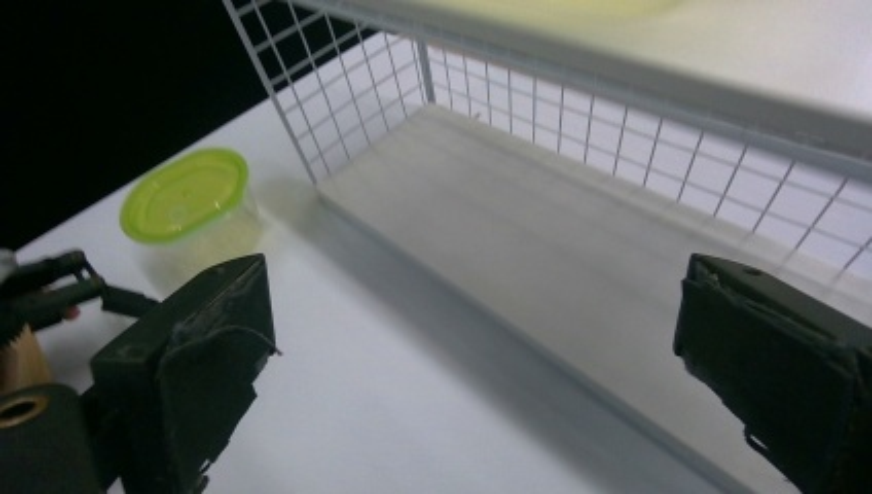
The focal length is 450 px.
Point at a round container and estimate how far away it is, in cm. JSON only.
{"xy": [190, 210], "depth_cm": 34.1}
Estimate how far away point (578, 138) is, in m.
0.407
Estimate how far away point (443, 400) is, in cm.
27.4
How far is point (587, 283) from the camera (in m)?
0.291
